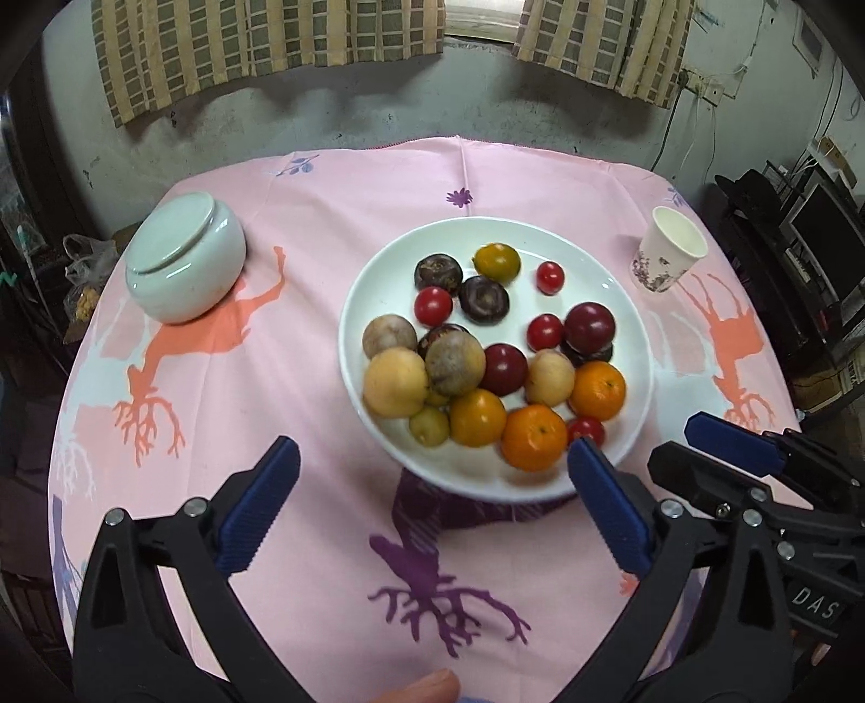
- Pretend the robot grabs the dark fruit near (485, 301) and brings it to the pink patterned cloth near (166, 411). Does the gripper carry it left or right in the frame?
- left
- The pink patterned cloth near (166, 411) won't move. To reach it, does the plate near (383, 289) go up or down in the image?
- down
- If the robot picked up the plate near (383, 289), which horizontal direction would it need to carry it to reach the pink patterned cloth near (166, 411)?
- left
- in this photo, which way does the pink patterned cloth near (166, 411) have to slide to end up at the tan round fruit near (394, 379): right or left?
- right
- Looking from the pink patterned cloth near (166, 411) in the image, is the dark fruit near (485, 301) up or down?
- up
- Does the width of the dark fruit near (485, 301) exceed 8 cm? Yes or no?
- no
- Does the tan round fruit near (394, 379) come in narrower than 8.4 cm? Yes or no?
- yes
